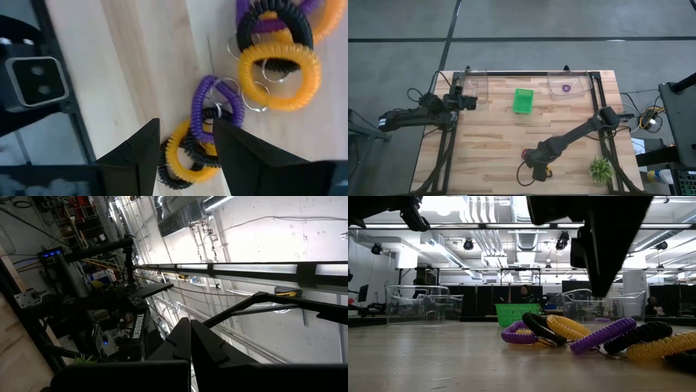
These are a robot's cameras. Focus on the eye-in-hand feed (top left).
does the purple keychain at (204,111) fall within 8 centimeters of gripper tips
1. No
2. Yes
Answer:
2. Yes
